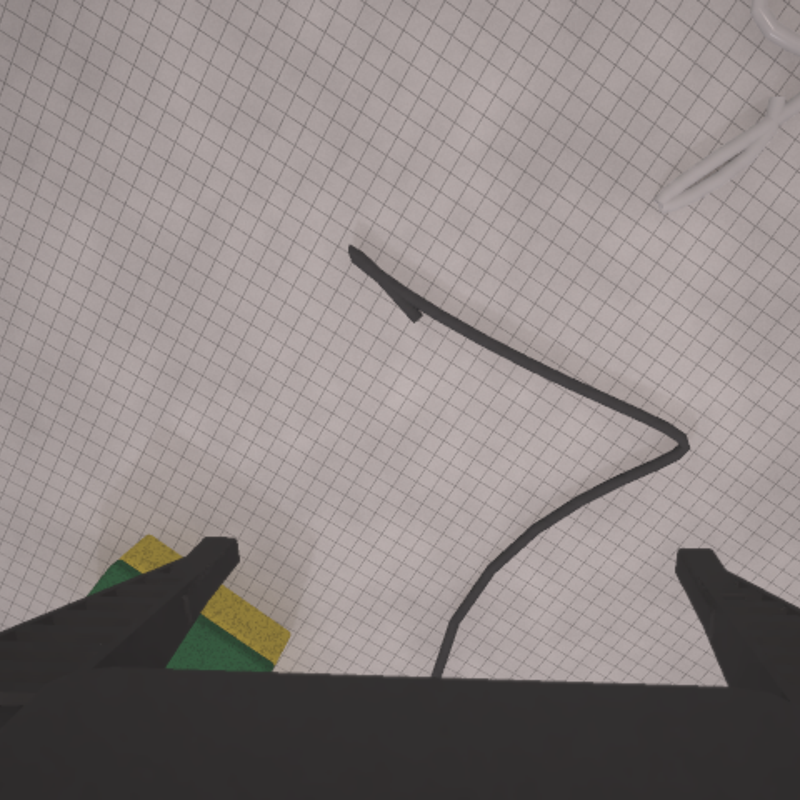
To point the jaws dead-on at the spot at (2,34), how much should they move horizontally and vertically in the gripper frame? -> 17.9 centimetres left, 14.7 centimetres up
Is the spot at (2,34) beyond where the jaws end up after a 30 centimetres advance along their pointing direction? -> no
